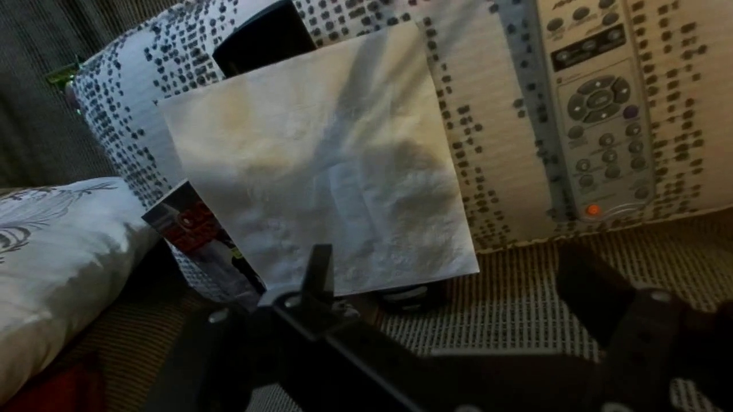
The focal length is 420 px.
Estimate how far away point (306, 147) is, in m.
0.260
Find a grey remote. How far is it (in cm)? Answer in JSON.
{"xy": [608, 131], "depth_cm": 22.5}
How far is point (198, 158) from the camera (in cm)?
26.6
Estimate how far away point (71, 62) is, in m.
0.515
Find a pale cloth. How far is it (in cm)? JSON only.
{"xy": [320, 160], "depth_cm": 26.3}
